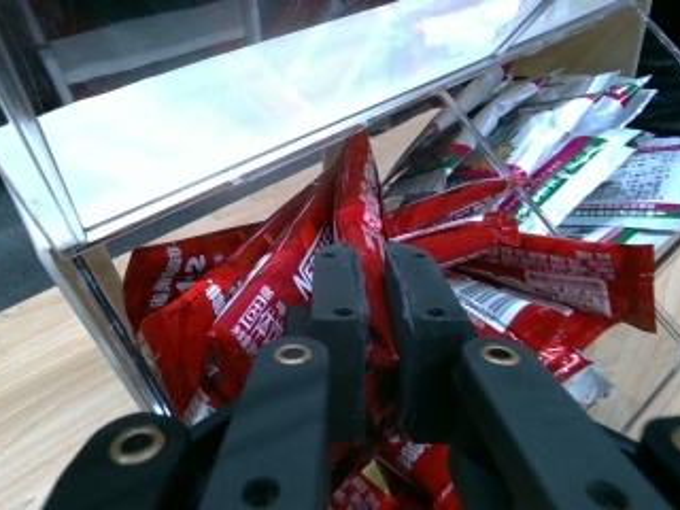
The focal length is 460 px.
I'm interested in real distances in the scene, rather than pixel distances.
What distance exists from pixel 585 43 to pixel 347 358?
217mm

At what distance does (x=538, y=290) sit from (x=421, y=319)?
0.089 meters

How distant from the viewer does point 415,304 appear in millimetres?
82

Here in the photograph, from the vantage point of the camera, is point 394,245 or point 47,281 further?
point 47,281

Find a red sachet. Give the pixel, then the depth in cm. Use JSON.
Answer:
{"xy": [364, 202], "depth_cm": 13.3}

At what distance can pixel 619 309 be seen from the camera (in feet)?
0.438

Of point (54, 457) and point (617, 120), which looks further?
point (54, 457)

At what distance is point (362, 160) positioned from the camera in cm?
16.5

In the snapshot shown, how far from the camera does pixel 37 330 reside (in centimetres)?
37.6

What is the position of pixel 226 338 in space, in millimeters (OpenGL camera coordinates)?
(-21, -16, -86)

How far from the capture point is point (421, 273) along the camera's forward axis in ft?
0.309

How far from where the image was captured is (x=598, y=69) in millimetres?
227

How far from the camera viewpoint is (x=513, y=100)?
199 millimetres

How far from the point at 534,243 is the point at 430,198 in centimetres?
3.5

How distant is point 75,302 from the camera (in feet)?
0.337

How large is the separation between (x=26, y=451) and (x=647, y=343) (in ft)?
1.353

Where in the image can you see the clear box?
(190, 128)

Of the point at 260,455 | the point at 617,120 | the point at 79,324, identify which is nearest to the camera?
the point at 260,455

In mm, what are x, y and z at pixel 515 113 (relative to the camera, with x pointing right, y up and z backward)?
(75, 61, -200)
